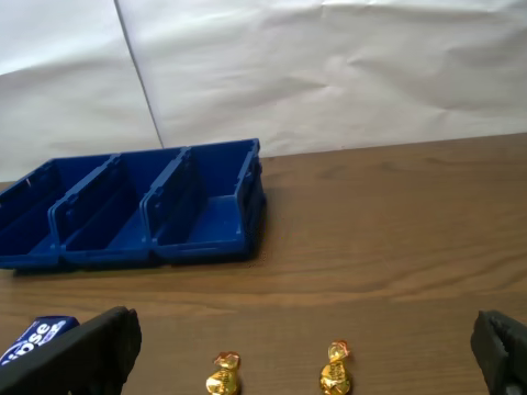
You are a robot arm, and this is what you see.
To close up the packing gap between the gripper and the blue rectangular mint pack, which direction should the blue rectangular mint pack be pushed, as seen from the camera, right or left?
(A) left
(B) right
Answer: B
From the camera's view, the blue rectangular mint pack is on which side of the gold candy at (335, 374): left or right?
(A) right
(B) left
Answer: B
